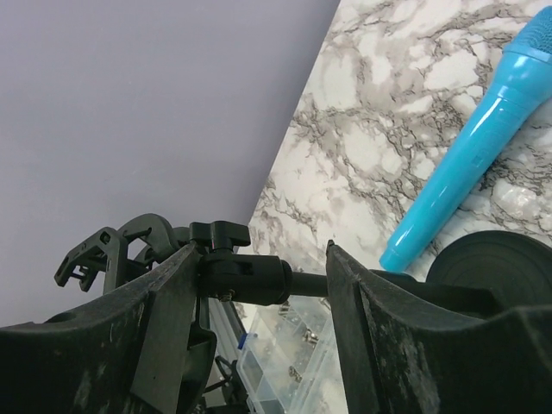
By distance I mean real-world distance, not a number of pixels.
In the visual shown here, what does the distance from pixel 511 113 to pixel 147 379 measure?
28.3cm

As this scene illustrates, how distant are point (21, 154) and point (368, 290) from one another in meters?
0.568

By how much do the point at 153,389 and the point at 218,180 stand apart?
1.796 ft

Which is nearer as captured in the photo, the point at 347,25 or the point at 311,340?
the point at 311,340

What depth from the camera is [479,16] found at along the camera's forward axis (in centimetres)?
31.6

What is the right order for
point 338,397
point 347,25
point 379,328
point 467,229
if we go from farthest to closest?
point 347,25 > point 338,397 > point 467,229 > point 379,328

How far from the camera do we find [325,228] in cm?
44.7

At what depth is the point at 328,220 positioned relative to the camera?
0.445 meters

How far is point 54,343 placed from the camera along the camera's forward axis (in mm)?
50

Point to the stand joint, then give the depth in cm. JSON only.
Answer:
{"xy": [246, 278], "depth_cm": 14.4}

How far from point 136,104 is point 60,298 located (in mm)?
373

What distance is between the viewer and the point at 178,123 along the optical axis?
1.813 ft

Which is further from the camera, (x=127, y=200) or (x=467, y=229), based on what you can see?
(x=127, y=200)

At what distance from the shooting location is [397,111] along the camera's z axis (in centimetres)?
38.1

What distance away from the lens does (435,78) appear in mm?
345

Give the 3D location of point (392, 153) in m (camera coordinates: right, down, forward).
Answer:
(0.127, -0.062, 0.374)

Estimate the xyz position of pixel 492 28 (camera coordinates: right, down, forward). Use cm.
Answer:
(19.5, -16.4, 30.3)

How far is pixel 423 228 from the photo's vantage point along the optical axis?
295 millimetres
